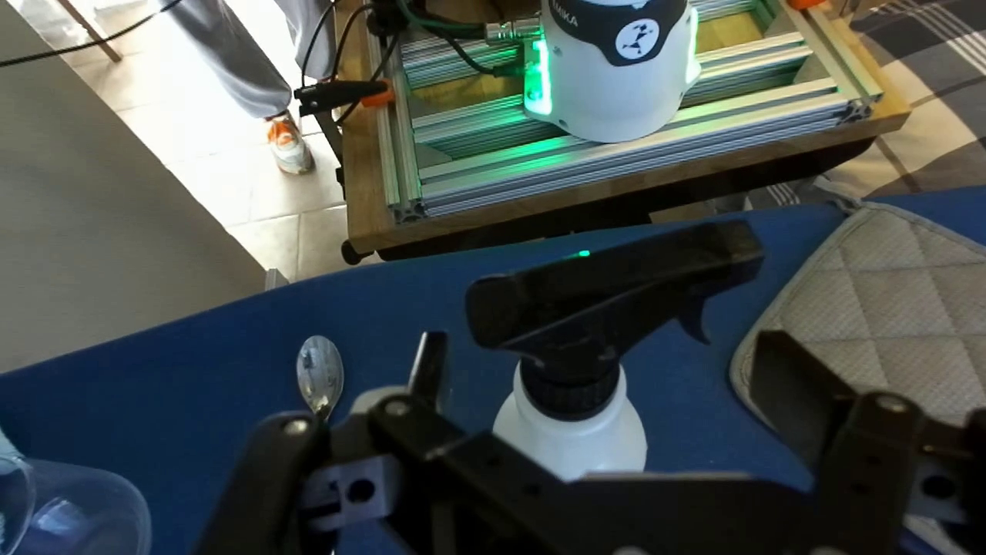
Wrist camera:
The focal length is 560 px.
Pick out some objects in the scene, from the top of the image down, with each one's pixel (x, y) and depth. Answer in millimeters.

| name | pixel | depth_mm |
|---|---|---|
| gray quilted pot holder | [894, 300] | 398 |
| white spray bottle | [571, 321] | 145 |
| metal spoon | [319, 366] | 409 |
| clear plastic cup | [47, 508] | 334 |

